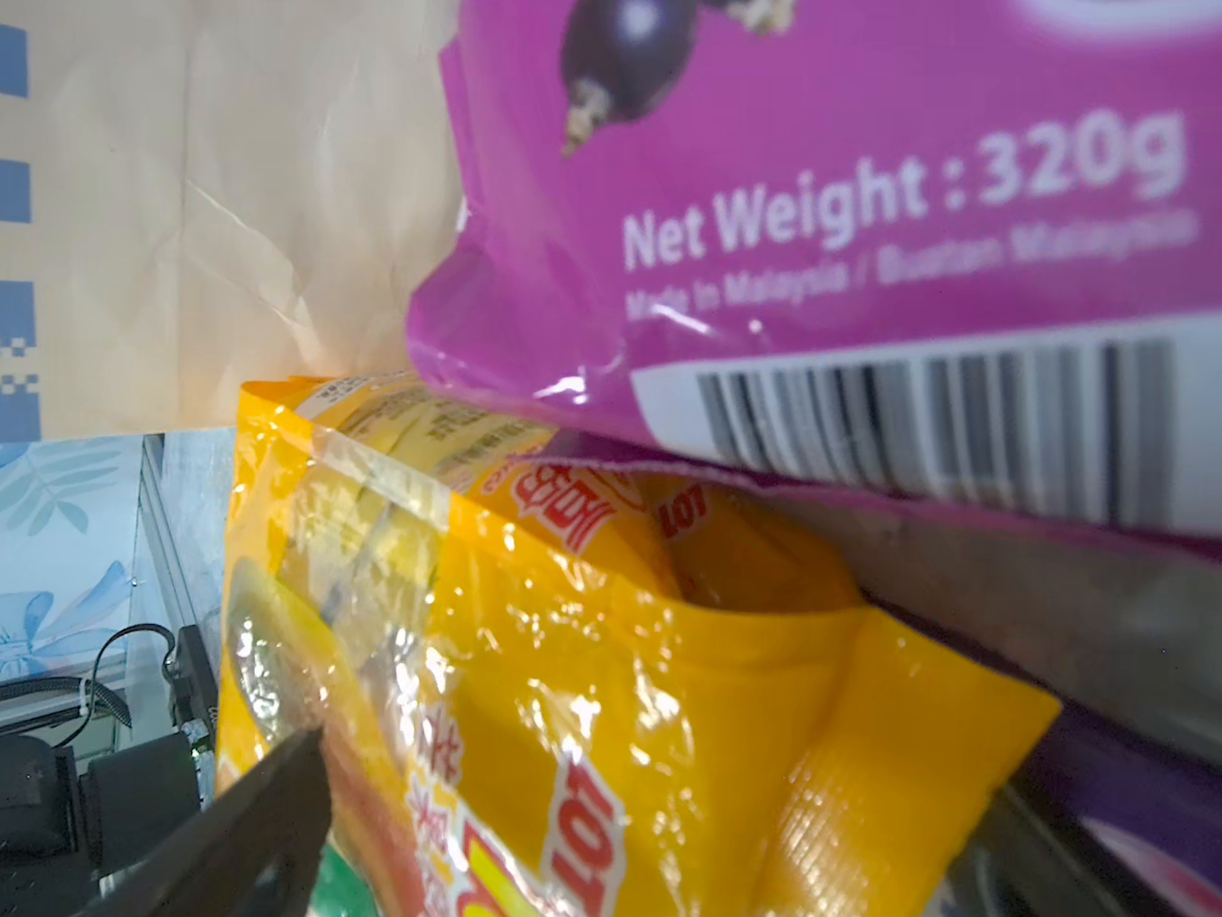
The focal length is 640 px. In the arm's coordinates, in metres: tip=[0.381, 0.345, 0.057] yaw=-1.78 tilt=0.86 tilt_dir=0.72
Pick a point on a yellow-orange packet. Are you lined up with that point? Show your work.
Yellow-orange packet: pixel (608, 672)
Where the gripper would land if lowered vertically: (645, 768)
Offset right in the picture ≈ 0.013 m, after correcting for the viewing angle (in raw pixels, the point is left of the landing spot)
Offset up in the picture ≈ 0.022 m
Picture right, in the arm's axes = (cos(yaw), sin(yaw)) = (cos(-1.78), sin(-1.78)) = (-0.208, -0.978)
Picture up, in the arm's axes = (-sin(yaw), cos(yaw)) = (0.978, -0.208)
Move = offset right × picture right + offset up × picture up = 0.013 × (-0.208, -0.978) + 0.022 × (0.978, -0.208) = (0.019, -0.017) m
Goal = tip + move = (0.381, 0.345) + (0.019, -0.017) = (0.400, 0.328) m
Distance to move = √(0.019² + (-0.017)²) = 0.025 m
Lined up (within 0.02 m)? 0.025 ≥ 0.02, so no
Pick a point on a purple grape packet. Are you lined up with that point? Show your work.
Purple grape packet: pixel (952, 180)
Where the gripper would land if lowered vertically: (645, 768)
Offset right in the picture ≈ 0.050 m
Offset up in the picture ≈ 0.065 m
Picture right, in the arm's axes = (cos(yaw), sin(yaw)) = (cos(-1.78), sin(-1.78)) = (-0.208, -0.978)
Picture up, in the arm's axes = (-sin(yaw), cos(yaw)) = (0.978, -0.208)
Move = offset right × picture right + offset up × picture up = 0.050 × (-0.208, -0.978) + 0.065 × (0.978, -0.208) = (0.053, -0.062) m
Goal = tip + move = (0.381, 0.345) + (0.053, -0.062) = (0.434, 0.283) m
Distance to move = √(0.053² + (-0.062)²) = 0.082 m
Lined up (within 0.02 m)? 0.082 ≥ 0.02, so no
